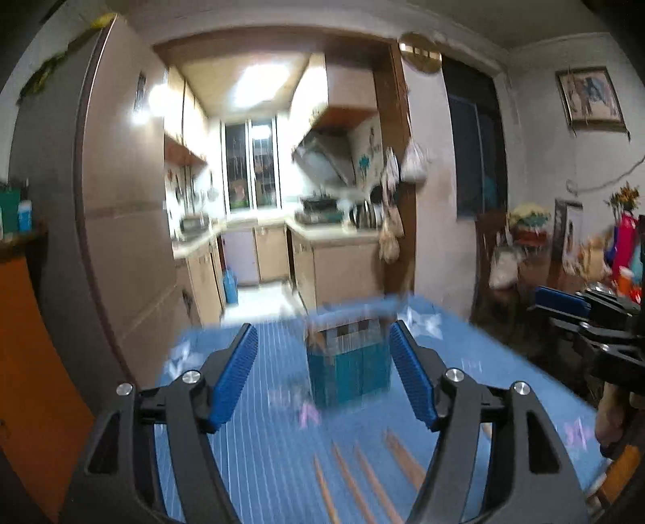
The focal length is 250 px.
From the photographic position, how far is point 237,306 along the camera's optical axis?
8.222 ft

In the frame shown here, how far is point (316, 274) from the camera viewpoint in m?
1.599

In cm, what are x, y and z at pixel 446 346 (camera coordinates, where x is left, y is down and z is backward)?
(-28.4, 18.5, -50.2)

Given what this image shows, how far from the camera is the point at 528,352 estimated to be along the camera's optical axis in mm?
1256

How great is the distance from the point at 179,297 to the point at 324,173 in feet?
6.289

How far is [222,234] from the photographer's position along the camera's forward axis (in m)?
2.734

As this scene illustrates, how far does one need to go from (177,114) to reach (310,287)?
5.838 feet

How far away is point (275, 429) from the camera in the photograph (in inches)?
12.99

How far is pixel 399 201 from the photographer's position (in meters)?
1.418

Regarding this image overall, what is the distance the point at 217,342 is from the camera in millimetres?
590

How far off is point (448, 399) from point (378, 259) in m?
1.656

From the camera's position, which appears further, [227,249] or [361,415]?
[227,249]

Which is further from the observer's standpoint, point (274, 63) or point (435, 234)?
point (274, 63)

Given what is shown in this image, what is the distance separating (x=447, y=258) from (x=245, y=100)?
2744 millimetres

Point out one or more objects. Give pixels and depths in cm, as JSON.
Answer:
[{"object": "blue striped cloth", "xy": [266, 464], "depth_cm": 26.3}, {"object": "teal holder", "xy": [349, 365], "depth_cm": 34.2}]

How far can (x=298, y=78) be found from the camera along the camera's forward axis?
76.88 inches

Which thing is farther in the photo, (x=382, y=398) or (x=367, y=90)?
(x=367, y=90)

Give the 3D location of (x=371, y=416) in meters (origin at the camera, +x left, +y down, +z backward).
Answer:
(-0.078, 0.244, -0.347)
